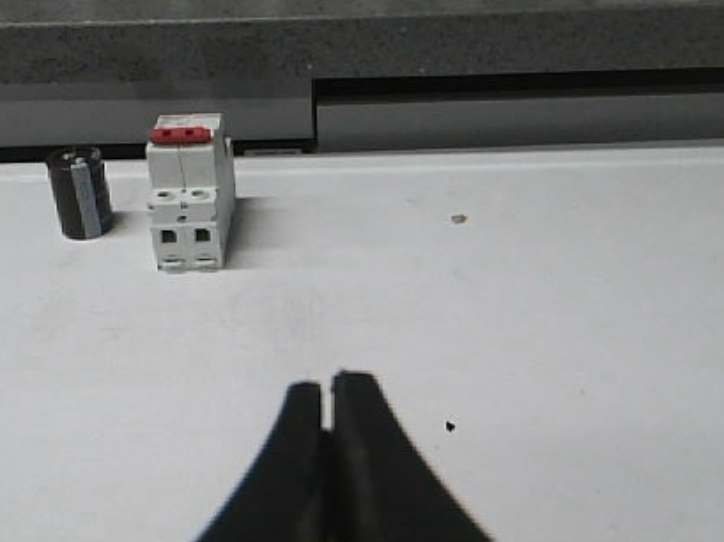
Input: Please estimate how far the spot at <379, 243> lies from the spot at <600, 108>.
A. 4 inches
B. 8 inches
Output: B. 8 inches
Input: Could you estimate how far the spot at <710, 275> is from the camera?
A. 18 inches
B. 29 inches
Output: A. 18 inches
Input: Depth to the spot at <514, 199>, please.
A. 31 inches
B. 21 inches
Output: B. 21 inches
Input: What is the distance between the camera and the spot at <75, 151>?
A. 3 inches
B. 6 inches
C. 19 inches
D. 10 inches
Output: C. 19 inches
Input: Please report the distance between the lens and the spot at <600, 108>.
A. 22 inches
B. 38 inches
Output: A. 22 inches
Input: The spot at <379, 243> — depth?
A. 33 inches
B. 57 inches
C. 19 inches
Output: C. 19 inches
